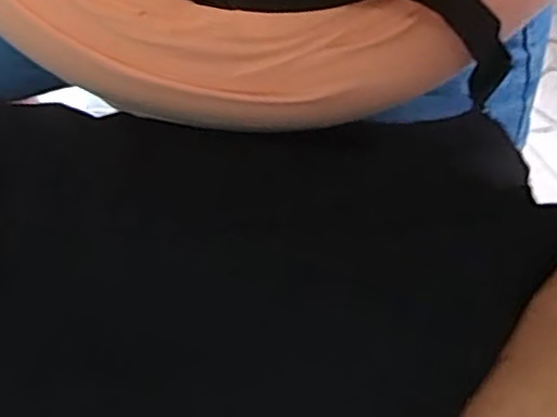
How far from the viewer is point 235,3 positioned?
10.02 inches

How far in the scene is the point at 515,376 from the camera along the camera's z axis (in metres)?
0.24

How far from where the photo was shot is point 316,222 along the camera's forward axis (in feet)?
1.21

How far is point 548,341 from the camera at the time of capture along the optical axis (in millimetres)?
242

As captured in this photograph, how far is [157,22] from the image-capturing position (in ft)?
0.84

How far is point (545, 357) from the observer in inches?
9.39
